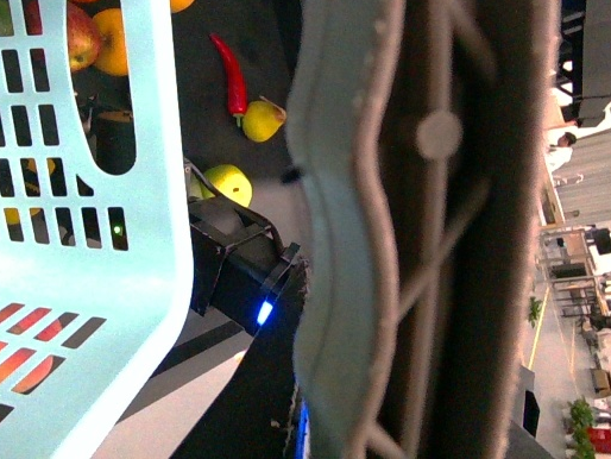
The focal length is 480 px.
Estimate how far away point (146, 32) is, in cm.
21.9
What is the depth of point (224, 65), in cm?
79.3
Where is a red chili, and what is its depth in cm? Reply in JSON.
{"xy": [233, 85], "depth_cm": 78.0}
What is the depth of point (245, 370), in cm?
7.2
